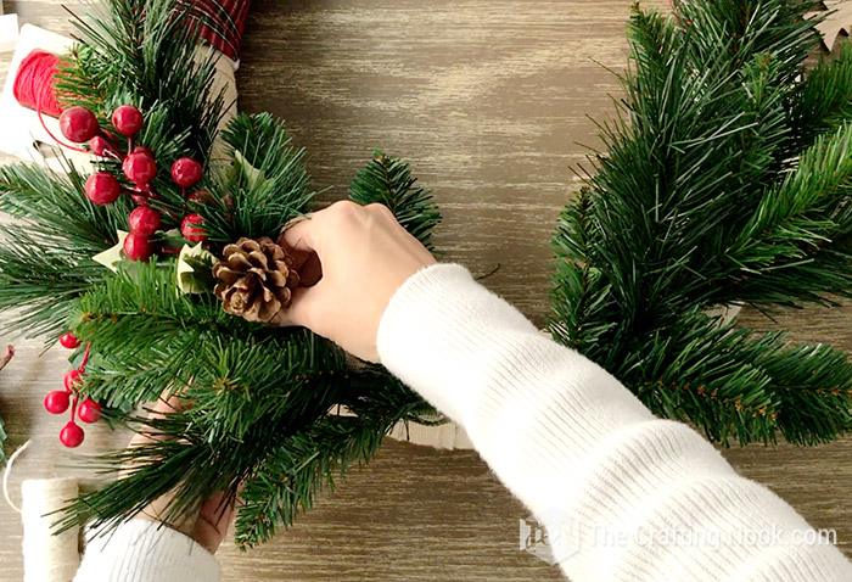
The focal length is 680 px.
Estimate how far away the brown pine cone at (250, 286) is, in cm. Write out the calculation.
Edges: (214, 279), (299, 279)
Real size ≈ 6.1 cm
Size in pixels = 299 - 214 = 85 px
Distance = focal length · real size / size in pixels = 680 · 6.1 / 85 = 48.8 cm
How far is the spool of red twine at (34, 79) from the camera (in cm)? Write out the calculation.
Edges: (39, 49), (39, 112)
Real size ≈ 6.8 cm
Size in pixels = 112 - 49 = 63 px
Distance = focal length · real size / size in pixels = 680 · 6.8 / 63 = 73.4 cm
